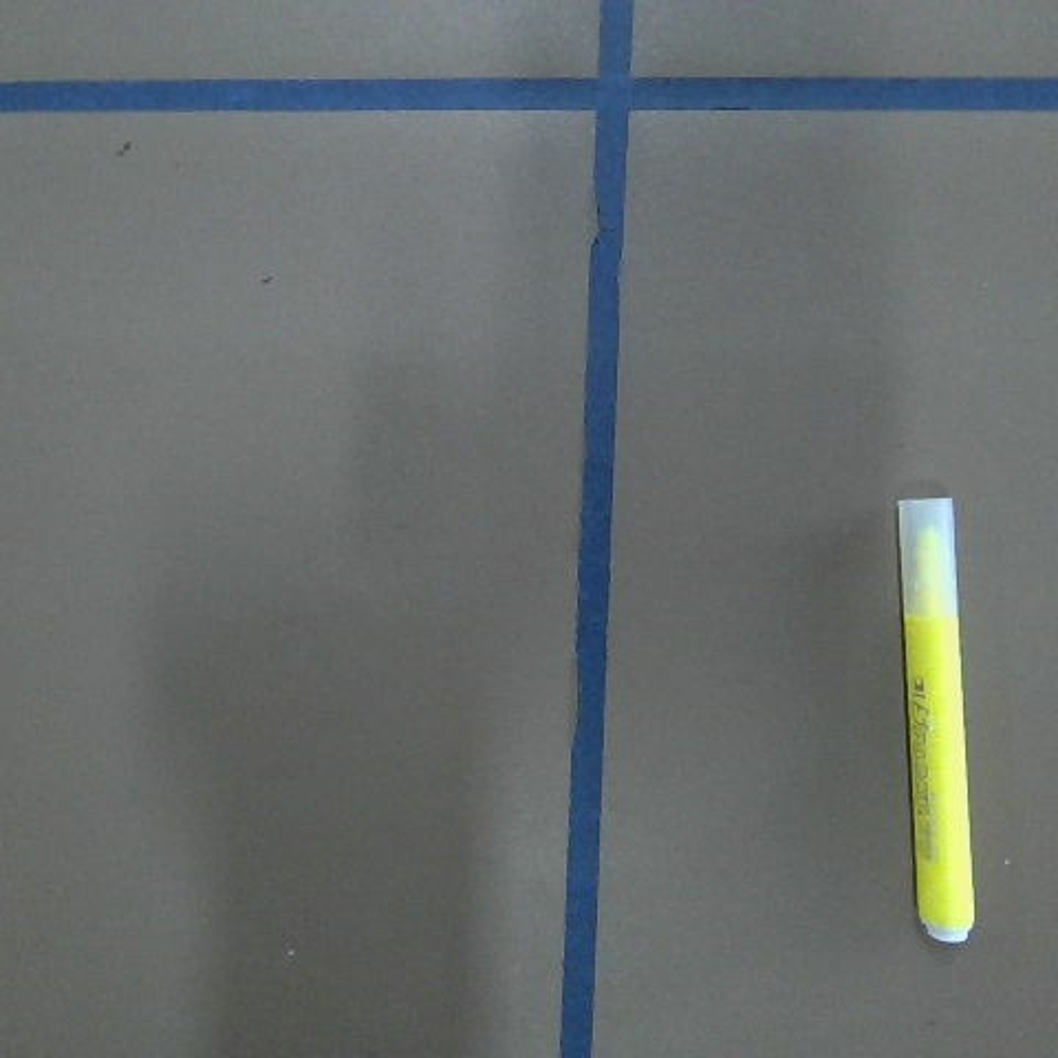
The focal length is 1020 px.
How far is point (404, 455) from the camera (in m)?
0.329
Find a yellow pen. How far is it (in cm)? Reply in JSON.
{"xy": [926, 519], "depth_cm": 30.9}
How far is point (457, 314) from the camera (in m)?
0.327
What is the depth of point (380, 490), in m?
0.330
